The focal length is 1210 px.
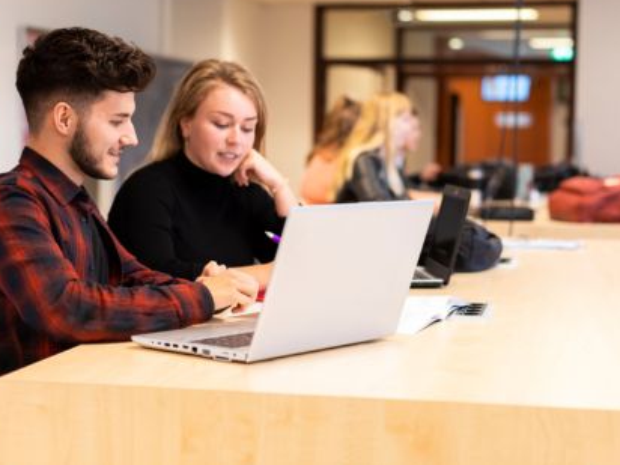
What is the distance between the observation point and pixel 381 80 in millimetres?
11599

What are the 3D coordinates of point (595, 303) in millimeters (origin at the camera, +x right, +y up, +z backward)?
(637, -158, -2696)

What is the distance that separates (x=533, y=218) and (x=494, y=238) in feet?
7.27

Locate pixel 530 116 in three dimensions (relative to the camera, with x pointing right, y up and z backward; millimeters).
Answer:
(2605, 1369, -14260)

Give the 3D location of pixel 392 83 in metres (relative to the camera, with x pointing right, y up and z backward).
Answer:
(0.79, 1.44, -11.70)

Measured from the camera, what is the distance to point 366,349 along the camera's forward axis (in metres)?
2.04

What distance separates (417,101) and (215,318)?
10005 millimetres

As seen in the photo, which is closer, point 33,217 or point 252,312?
point 33,217

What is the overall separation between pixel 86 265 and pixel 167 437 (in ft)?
1.84

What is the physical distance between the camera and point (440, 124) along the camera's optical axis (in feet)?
42.0

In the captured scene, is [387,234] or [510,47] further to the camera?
[510,47]

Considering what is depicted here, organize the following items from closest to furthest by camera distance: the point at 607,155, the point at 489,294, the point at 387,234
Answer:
the point at 387,234
the point at 489,294
the point at 607,155

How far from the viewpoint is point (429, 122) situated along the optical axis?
1268cm

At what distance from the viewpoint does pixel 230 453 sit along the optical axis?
1.72 meters

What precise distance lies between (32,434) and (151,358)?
9.4 inches

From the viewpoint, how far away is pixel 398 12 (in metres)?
11.2

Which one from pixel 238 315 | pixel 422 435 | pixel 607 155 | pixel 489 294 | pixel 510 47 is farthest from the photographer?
pixel 510 47

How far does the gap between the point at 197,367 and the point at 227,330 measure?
0.84ft

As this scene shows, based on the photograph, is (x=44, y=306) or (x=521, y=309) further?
(x=521, y=309)

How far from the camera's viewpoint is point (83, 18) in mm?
6904

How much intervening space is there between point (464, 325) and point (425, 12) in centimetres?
917

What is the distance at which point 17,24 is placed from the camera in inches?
236

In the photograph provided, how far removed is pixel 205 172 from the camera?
2.97 meters
